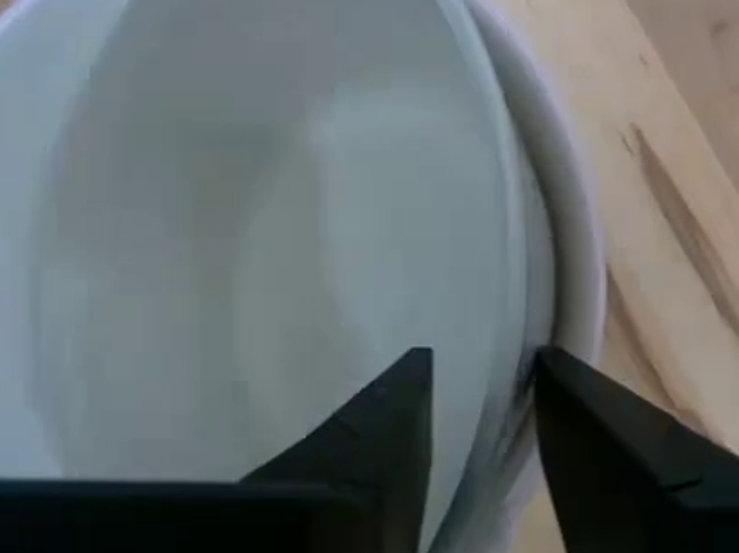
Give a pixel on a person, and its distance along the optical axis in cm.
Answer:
no person in this image
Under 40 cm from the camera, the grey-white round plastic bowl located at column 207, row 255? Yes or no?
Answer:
yes
